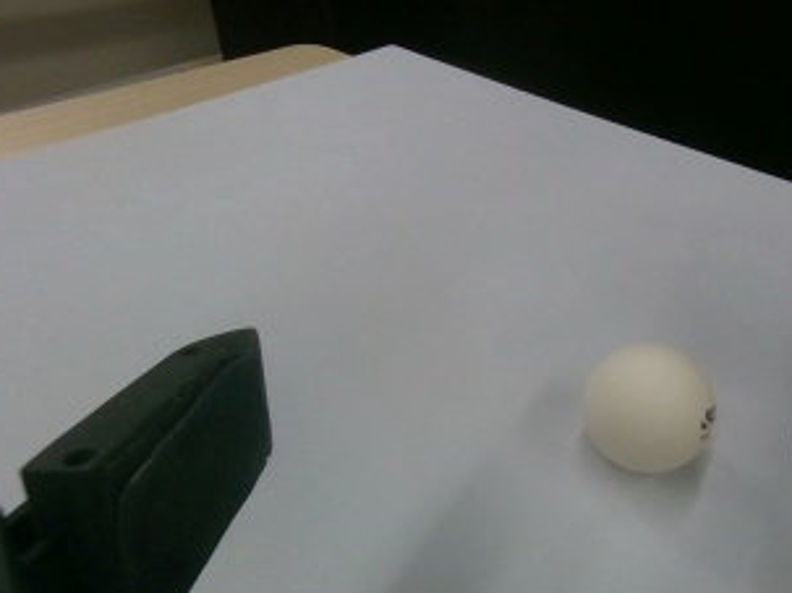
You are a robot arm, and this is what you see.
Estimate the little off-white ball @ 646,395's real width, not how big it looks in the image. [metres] I'd put it at 0.04 metres.
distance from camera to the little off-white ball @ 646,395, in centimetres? Roughly 16 centimetres from the viewpoint.
